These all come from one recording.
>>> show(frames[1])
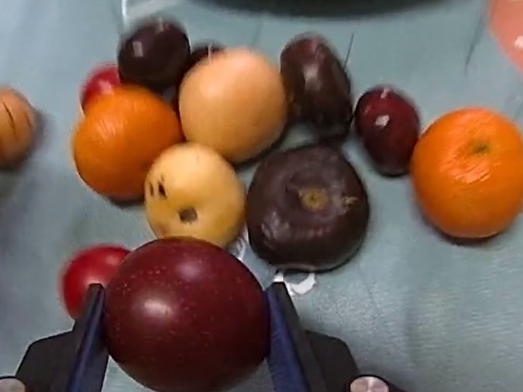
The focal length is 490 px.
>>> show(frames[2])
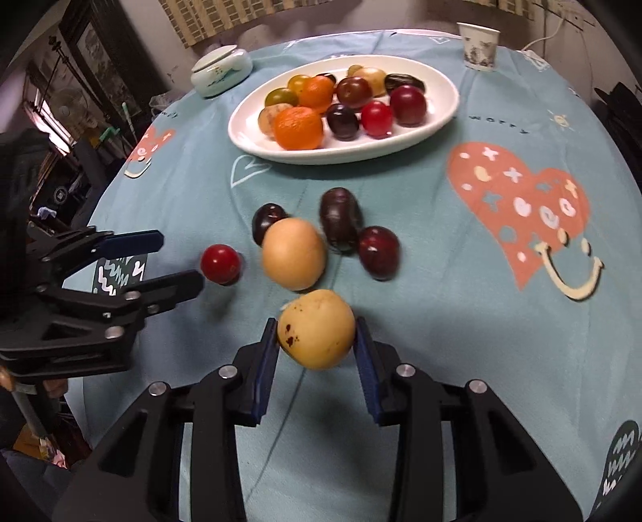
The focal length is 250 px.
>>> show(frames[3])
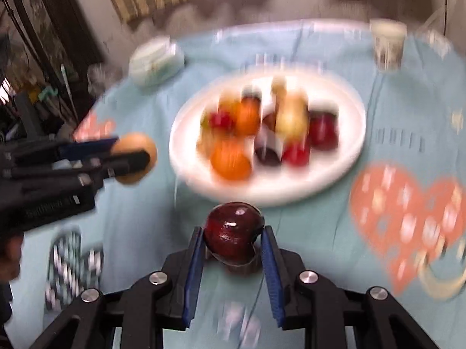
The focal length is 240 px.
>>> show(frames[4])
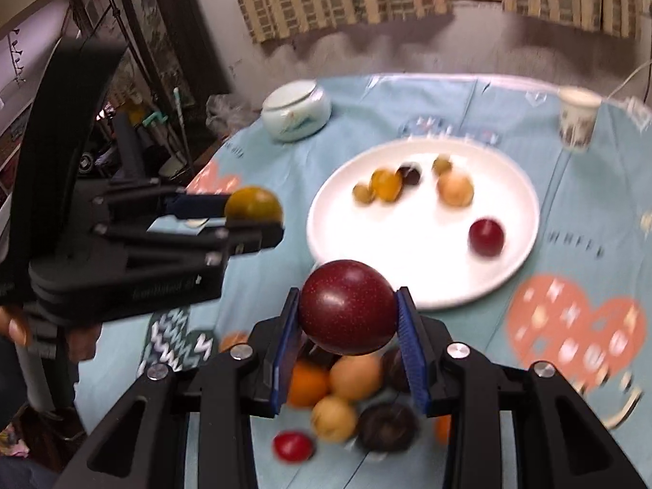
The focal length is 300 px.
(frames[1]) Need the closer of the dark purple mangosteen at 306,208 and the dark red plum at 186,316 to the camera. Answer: The dark red plum
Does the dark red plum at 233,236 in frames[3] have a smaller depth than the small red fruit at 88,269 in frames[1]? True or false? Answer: True
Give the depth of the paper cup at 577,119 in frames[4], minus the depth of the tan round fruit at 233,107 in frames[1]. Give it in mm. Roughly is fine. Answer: 121 mm
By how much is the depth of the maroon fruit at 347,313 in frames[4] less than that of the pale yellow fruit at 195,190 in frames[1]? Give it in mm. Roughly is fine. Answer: 70 mm
